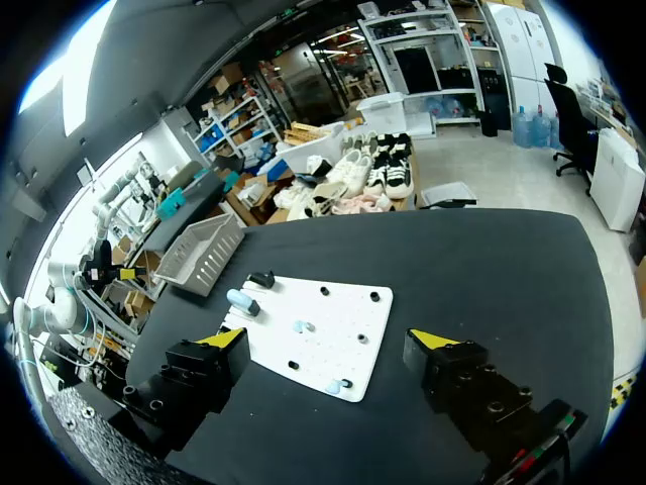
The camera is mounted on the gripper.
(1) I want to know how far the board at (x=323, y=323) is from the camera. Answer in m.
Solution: It's about 0.289 meters away.
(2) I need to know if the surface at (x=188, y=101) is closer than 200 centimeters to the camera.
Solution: Nope.
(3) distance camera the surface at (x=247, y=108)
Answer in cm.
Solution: The surface at (x=247, y=108) sits about 290.5 centimeters away.
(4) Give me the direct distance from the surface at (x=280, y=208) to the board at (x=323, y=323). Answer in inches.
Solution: It comes to 38.2 inches.
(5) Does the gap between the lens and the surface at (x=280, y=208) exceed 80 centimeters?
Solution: Yep.
